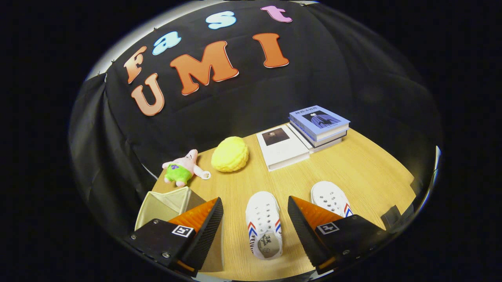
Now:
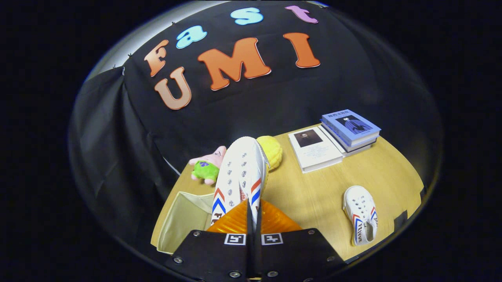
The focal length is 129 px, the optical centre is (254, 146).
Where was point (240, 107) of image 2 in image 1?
[209, 110]
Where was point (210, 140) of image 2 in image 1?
[184, 144]
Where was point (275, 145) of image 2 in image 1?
[239, 145]
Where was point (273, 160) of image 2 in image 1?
[237, 160]
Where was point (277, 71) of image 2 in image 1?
[245, 73]
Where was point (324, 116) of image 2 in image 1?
[291, 114]
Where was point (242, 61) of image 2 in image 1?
[211, 65]
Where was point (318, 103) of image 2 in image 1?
[289, 102]
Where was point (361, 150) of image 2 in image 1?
[330, 145]
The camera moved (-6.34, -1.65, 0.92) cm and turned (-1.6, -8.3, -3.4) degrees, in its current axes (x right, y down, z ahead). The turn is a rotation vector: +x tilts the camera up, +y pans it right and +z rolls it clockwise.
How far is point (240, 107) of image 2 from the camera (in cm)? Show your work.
Same point in image 1: (209, 110)
Lens distortion: too large to triangulate
Depth by eye ≈ 73.6 cm
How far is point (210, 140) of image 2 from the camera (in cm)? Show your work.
Same point in image 1: (184, 144)
Lens distortion: too large to triangulate
Depth by eye ≈ 87.3 cm
